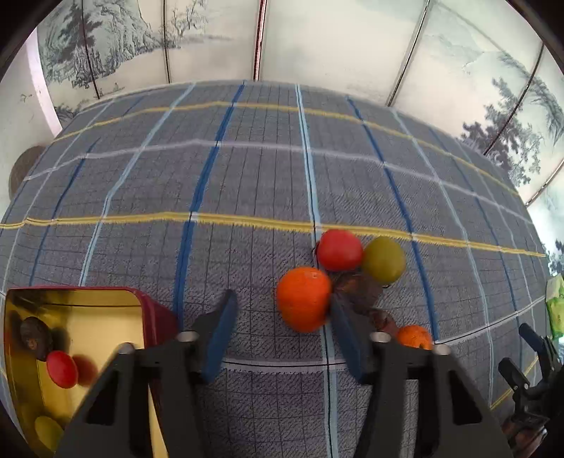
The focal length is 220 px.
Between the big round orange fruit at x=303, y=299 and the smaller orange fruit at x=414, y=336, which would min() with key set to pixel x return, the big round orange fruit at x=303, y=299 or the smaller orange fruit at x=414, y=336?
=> The big round orange fruit
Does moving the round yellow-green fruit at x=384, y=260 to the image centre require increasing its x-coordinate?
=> No
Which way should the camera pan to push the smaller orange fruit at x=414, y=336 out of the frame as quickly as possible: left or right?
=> Left
